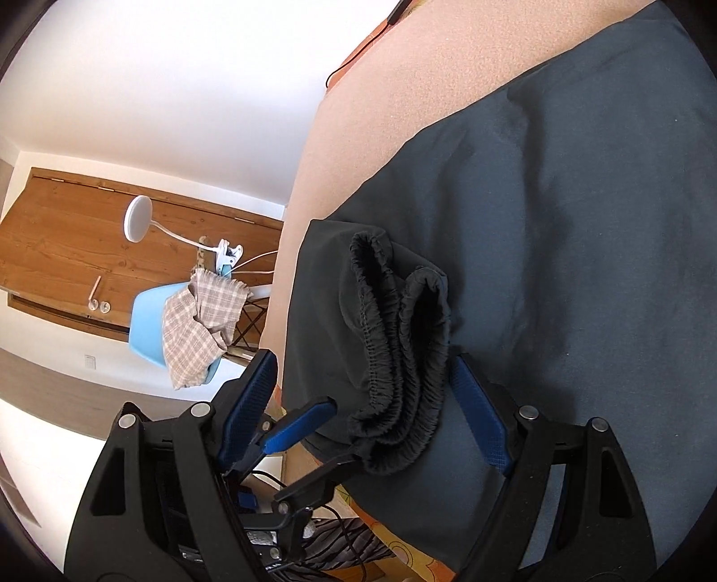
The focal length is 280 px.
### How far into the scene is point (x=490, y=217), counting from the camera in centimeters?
11.4

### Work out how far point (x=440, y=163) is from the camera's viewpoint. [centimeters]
14.2

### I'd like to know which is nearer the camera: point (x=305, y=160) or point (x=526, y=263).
point (x=526, y=263)

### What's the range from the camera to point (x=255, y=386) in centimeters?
8.6

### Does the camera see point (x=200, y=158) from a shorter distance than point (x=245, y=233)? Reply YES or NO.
YES.

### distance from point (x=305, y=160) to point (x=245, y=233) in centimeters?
129.8

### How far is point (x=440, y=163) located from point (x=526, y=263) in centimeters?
7.7

